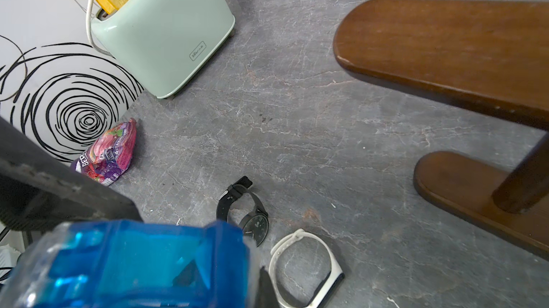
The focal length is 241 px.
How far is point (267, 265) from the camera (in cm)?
25.4
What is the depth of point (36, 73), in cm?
47.8
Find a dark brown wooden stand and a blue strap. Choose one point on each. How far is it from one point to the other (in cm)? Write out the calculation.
Dark brown wooden stand: at (468, 42), depth ~ 11.4 cm
Blue strap: at (138, 266), depth ~ 6.5 cm
Offset across the image ~ 15.5 cm
Depth offset = 11.4 - 6.5 = 4.9 cm
Straight-line distance = sqrt(offset across the image**2 + depth offset**2) = sqrt(15.5**2 + 4.9**2) = 16.3 cm
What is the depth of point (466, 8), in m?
0.117
